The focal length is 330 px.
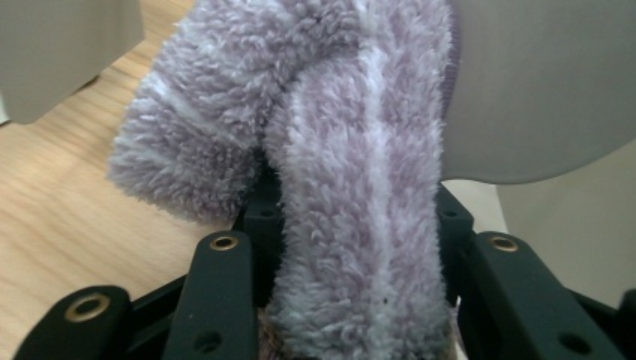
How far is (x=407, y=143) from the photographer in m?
0.073

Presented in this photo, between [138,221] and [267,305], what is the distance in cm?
8.3

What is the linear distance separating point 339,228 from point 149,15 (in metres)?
0.214

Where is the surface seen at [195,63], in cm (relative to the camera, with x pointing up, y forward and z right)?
(2.8, 7.7, -2.9)

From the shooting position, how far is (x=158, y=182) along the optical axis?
0.279 feet

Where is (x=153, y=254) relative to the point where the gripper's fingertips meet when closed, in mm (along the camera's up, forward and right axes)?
(-22, 13, -72)

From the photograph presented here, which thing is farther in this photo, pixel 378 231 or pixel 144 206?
pixel 144 206

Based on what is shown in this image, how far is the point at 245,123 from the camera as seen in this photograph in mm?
81

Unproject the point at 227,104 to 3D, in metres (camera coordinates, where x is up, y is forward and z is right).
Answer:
(0.018, 0.079, -0.022)

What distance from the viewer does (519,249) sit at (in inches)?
2.72

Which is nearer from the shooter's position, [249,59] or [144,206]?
[249,59]

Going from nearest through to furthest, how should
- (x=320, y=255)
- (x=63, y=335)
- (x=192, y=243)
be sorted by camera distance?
(x=63, y=335) < (x=320, y=255) < (x=192, y=243)

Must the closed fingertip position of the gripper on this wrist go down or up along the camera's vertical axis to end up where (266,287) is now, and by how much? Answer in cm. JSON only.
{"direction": "down", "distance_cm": 1.9}

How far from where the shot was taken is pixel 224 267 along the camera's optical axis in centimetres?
6.4

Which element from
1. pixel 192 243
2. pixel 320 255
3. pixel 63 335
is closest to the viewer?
pixel 63 335

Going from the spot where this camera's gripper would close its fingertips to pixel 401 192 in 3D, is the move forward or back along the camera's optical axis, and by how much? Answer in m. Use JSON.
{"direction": "back", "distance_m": 0.041}

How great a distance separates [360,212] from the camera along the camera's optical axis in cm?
6.9

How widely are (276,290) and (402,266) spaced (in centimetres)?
2.9

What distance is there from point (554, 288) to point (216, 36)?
86 mm

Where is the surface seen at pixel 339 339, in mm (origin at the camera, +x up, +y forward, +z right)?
(-32, 65, 4)

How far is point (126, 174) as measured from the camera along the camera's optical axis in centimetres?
8.4

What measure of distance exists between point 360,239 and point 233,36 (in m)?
0.054

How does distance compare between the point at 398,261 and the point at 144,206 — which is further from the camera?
the point at 144,206

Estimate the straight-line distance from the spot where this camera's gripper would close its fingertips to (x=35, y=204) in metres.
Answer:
0.118

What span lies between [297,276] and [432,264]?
3.0 centimetres

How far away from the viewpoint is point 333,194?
0.071 meters

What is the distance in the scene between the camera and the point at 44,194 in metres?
0.128
